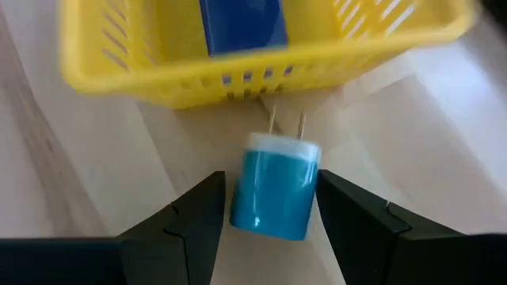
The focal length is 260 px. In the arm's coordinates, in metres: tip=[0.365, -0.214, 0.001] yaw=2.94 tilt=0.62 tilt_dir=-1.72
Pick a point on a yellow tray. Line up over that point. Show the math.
Yellow tray: at (135, 51)
Spot straight below the gripper: (277, 184)
Error right in the picture ≈ -0.057 m
Error up in the picture ≈ 0.050 m
Picture right, in the arm's axes = (cos(yaw), sin(yaw)) = (cos(2.94), sin(2.94)) = (-0.980, 0.200)
Picture up, in the arm's axes = (-sin(yaw), cos(yaw)) = (-0.200, -0.980)
Move = error right × picture right + error up × picture up = -0.057 × (-0.980, 0.200) + 0.050 × (-0.200, -0.980) = (0.046, -0.060) m
New position = tip + move = (0.365, -0.214) + (0.046, -0.060) = (0.411, -0.274) m
Length of the move = √(0.046² + (-0.060)²) = 0.076 m
Already lined up (within 0.02 m)? 0.076 ≥ 0.02, so no
